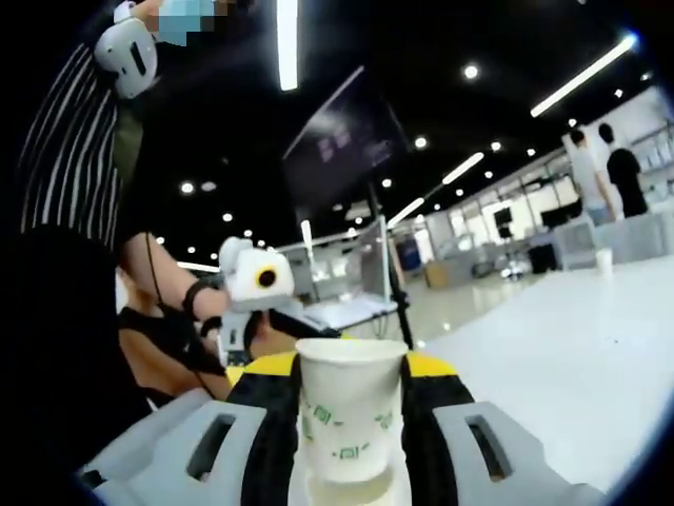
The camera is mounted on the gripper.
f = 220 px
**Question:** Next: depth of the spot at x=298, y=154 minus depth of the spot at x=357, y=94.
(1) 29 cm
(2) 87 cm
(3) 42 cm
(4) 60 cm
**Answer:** (1)

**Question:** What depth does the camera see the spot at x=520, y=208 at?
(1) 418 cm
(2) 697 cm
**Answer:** (1)

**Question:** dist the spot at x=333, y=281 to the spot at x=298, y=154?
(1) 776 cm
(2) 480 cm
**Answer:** (2)

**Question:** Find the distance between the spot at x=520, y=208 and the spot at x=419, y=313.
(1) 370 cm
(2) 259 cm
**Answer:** (1)

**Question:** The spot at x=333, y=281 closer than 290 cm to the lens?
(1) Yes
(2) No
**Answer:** (2)

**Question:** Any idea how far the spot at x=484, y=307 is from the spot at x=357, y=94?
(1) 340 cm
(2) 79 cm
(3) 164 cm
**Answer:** (1)

